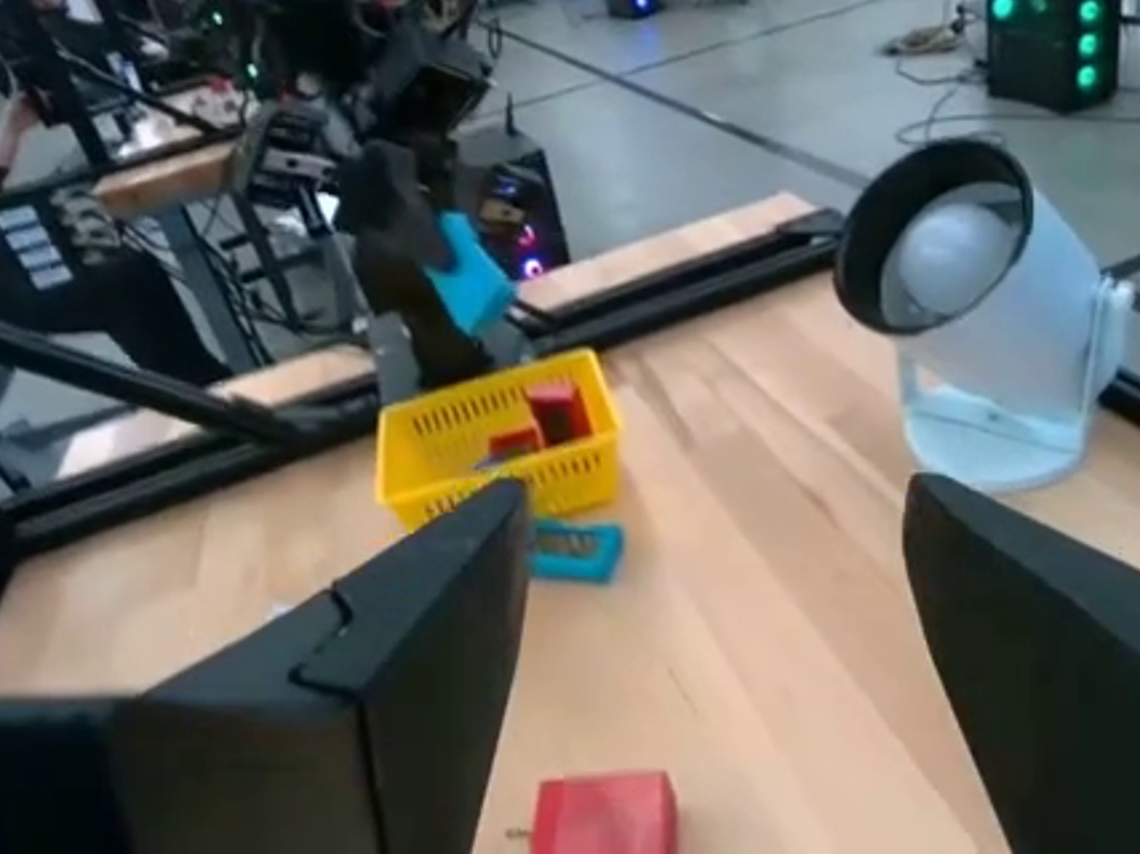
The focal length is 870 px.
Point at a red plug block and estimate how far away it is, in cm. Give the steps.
Pixel: (610, 812)
Edge pixels: (537, 812), (674, 812)
Size in the image = 674 - 537 = 137 px
True size ≈ 5.6 cm
Distance = focal length · true size / size in the image = 870 · 5.6 / 137 = 35.6 cm
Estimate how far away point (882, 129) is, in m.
3.382
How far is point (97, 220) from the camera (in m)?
1.798
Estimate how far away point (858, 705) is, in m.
0.397
